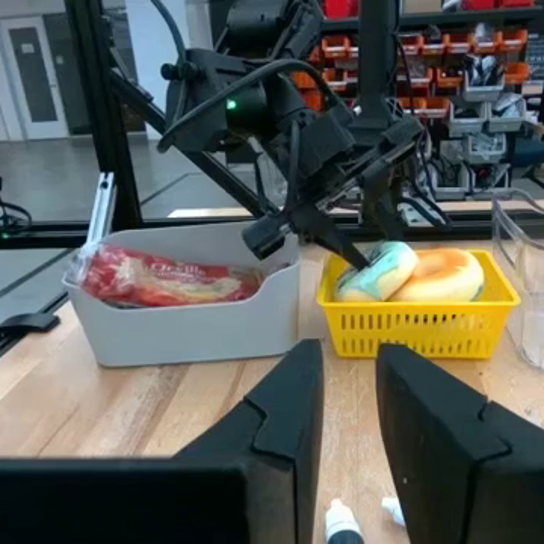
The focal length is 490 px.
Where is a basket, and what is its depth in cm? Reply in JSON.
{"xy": [420, 321], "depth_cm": 37.5}
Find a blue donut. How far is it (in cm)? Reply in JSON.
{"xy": [378, 272], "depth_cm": 38.9}
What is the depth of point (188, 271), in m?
0.442
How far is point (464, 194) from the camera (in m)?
2.183
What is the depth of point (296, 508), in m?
0.062
